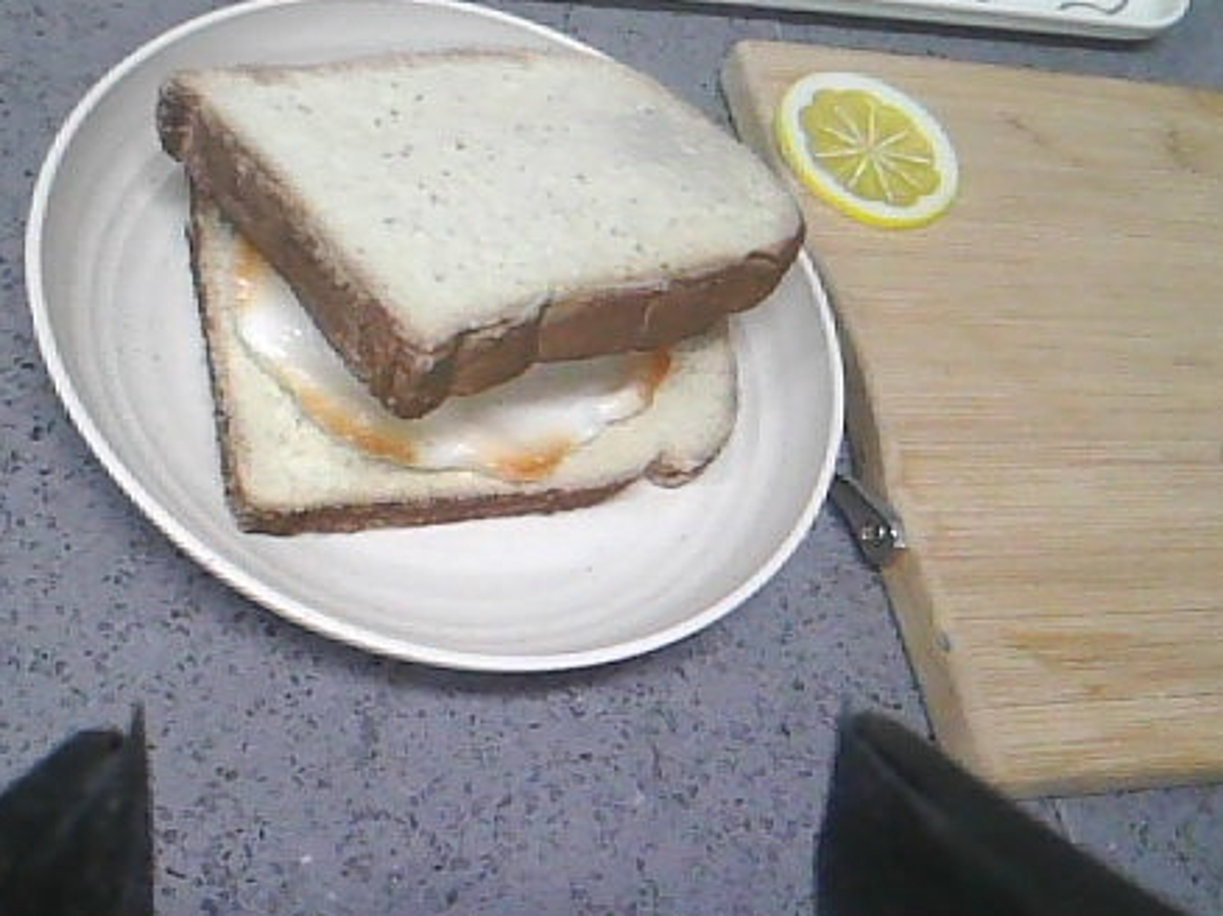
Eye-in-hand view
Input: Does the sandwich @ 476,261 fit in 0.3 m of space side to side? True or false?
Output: True
